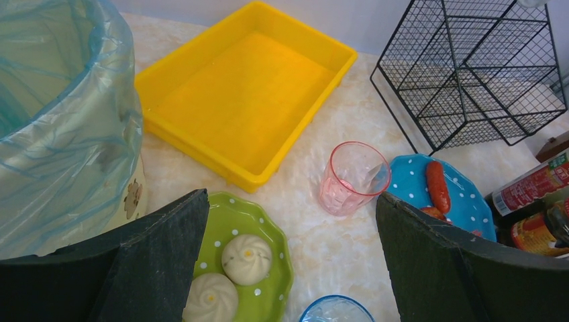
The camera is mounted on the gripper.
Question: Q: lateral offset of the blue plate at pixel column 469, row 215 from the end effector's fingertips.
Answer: Right by 296 millimeters.

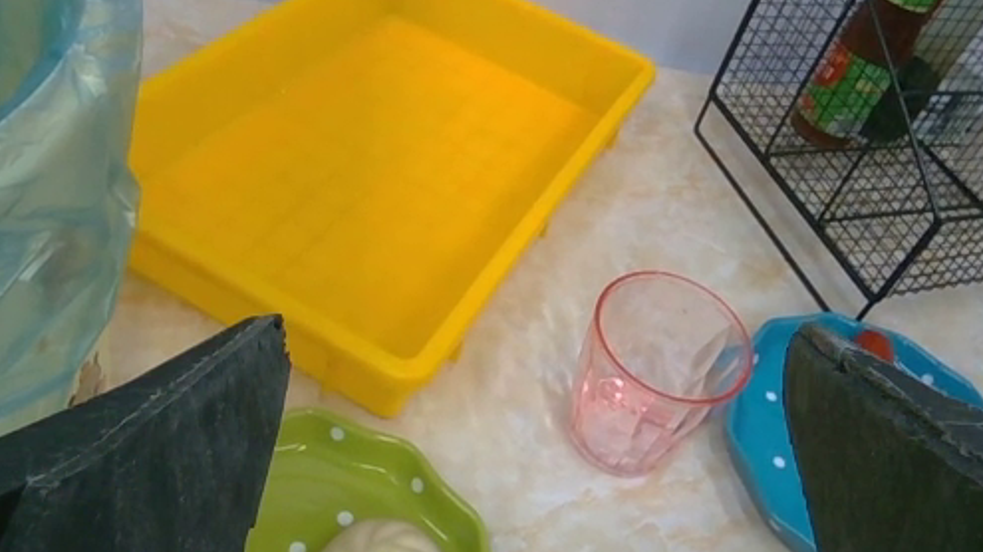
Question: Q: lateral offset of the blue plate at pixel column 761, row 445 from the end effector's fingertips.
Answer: Right by 135 millimeters.

